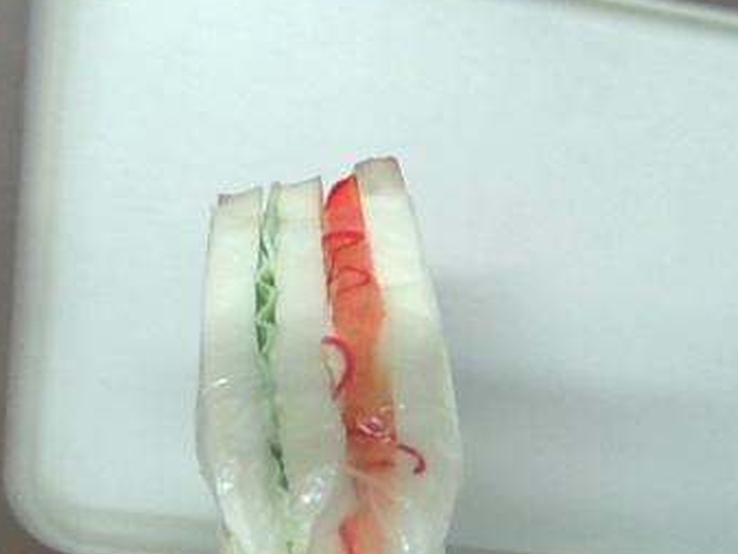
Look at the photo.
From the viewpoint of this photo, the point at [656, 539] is 38.8 cm away.
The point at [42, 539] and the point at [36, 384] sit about 7.1 cm from each other.
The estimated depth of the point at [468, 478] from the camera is 38.0 cm.
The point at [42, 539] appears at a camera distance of 37.2 cm.
